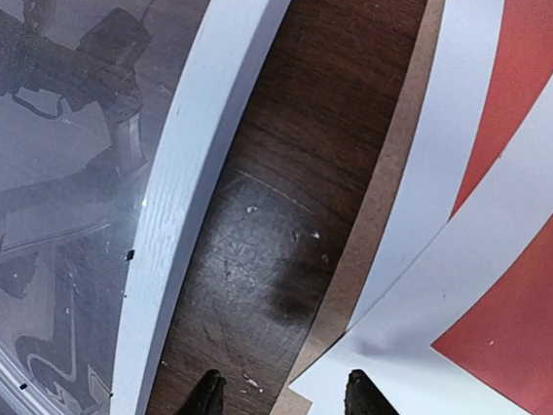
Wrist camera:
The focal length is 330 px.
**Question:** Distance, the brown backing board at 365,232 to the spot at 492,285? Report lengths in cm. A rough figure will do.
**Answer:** 4

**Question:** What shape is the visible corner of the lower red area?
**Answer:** It comes to a sharp, pointed corner with straight edges.

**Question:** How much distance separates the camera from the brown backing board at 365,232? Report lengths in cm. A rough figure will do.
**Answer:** 9

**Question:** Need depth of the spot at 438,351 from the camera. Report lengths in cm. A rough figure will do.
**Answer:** 9

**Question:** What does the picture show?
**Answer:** A white frame with a clear, reflective pane lies on a dark, scuffed wooden surface beside white sheets with red areas on a brown board, with two black gripper tips at the bottom edge.

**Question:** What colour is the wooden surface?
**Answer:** Dark brown

